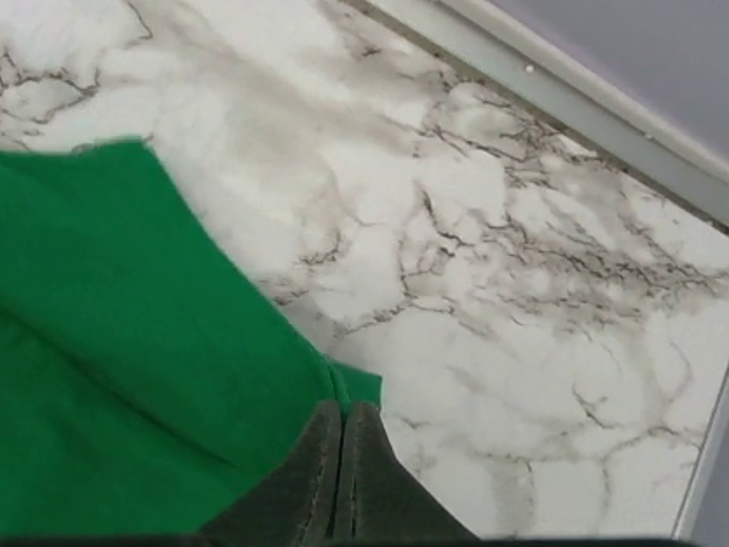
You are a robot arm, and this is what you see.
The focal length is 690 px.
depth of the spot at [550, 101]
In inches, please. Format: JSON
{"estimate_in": 12}
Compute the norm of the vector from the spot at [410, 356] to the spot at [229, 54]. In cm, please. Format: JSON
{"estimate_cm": 14}
